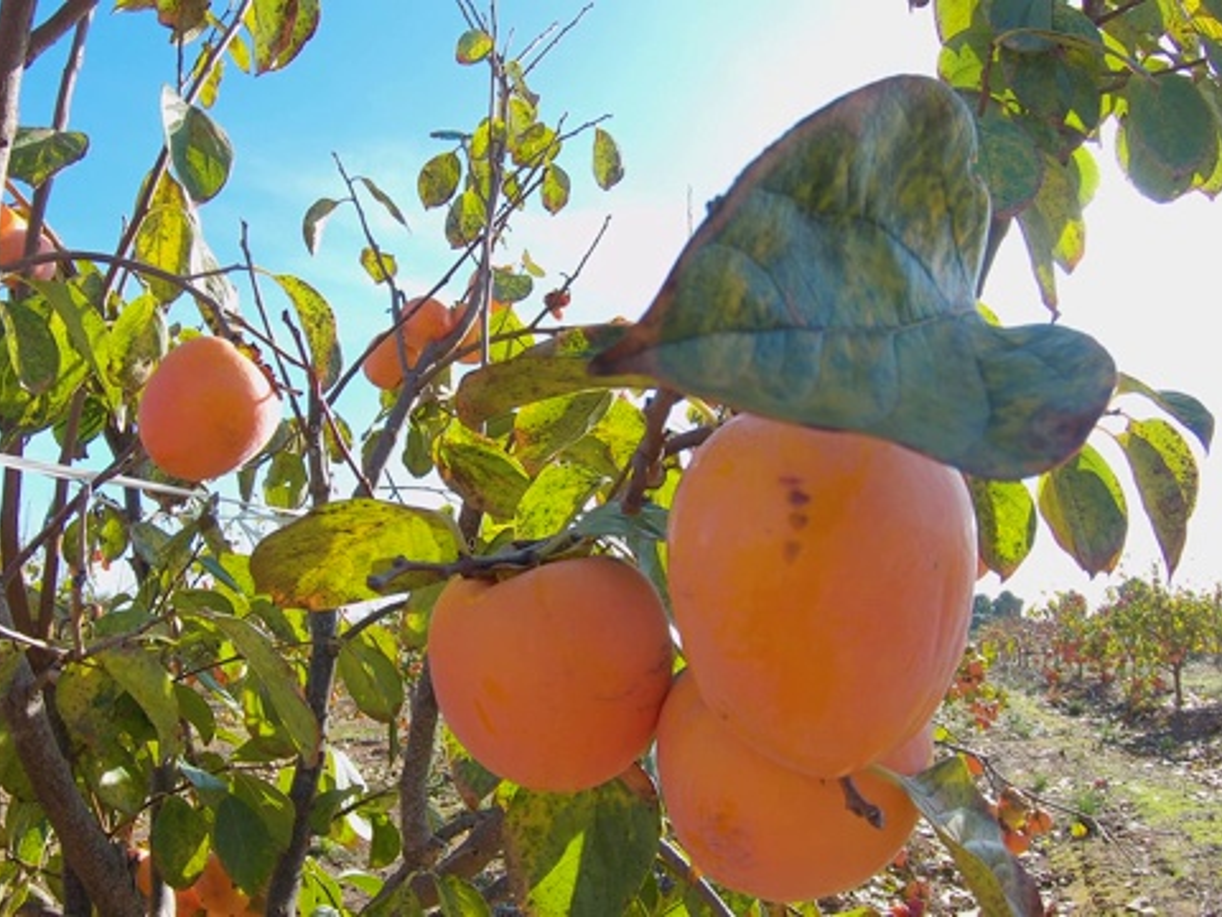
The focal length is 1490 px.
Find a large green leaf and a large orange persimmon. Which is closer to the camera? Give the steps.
Large green leaf: pixel (869, 296), depth ≈ 31.0 cm
Large orange persimmon: pixel (821, 587), depth ≈ 39.9 cm
Comparison: 31.0 < 39.9
Closer: large green leaf
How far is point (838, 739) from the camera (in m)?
0.414
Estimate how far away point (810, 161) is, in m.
0.322
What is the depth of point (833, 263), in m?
0.311
